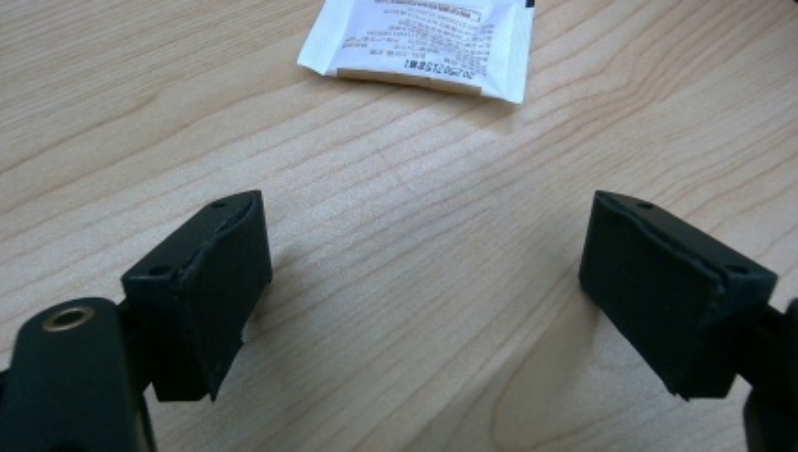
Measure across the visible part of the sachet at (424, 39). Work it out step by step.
True size ≈ 6.9 cm
Edges: (315, 26), (528, 52)
Apparent size = √((528 − 315)² + (52 − 26)²) = 215 px
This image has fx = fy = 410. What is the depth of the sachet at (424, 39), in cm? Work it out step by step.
Depth = focal length × true size ÷ apparent size = 410 × 6.9 ÷ 215 = 13.2 cm
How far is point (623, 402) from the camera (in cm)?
9.2
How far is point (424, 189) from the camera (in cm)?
11.3
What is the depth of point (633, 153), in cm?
11.9
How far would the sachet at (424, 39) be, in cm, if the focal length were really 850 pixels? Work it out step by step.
Depth = focal length × true size ÷ apparent size = 850 × 6.9 ÷ 215 = 27.3 cm
